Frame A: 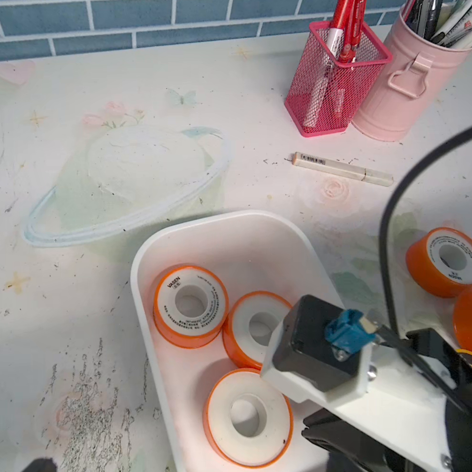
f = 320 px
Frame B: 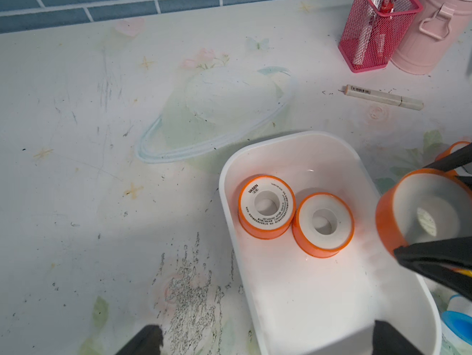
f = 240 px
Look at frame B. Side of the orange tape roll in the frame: right.
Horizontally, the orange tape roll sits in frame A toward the right.
